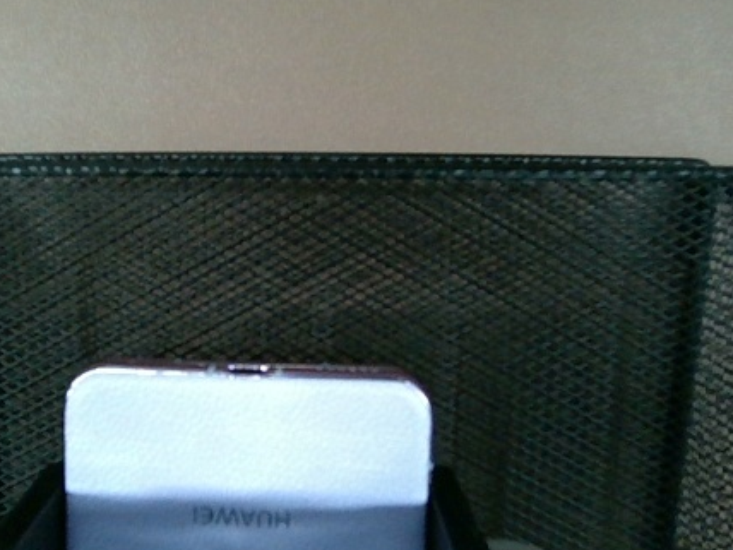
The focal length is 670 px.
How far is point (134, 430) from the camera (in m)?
0.14
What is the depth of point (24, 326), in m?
0.23
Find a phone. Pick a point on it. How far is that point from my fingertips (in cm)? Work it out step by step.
Where the fingertips would meet: pixel (255, 490), depth ≈ 16.4 cm
Phone: pixel (247, 499), depth ≈ 13.6 cm
Forward = object depth − fingertip depth = 13.6 − 16.4 = -2.8 cm
Right of the fingertips ≈ 0.0 cm
Down from the fingertips ≈ -0.8 cm
Straight-line distance = √(forward² + right² + down²) = √((-2.8)² + 0.0² + (-0.8)²) = 2.9 cm
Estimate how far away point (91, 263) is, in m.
0.22
